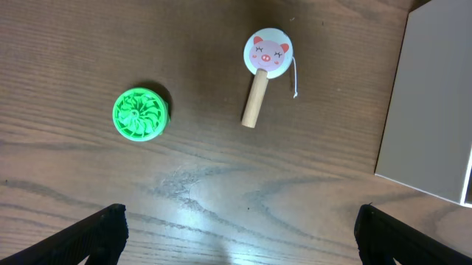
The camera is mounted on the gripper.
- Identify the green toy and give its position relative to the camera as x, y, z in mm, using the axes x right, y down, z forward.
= (-92, -14, 228)
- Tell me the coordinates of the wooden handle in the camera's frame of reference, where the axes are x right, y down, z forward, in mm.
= (22, -50, 240)
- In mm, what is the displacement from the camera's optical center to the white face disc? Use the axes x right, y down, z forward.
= (30, -78, 239)
